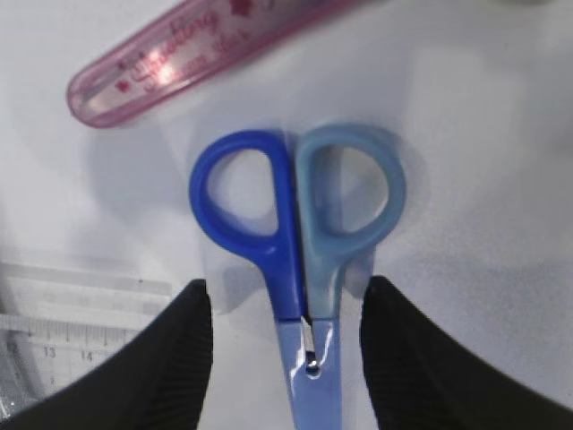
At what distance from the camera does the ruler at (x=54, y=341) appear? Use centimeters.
Maybe 11.9 cm.
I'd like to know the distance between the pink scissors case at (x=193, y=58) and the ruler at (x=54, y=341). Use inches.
Roughly 3.3 in.
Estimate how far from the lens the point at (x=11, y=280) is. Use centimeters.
The depth is 12.8 cm.
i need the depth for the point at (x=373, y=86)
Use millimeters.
Estimated at 102 mm.
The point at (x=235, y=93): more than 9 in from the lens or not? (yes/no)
no
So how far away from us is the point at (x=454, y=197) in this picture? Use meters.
Its depth is about 0.113 m.
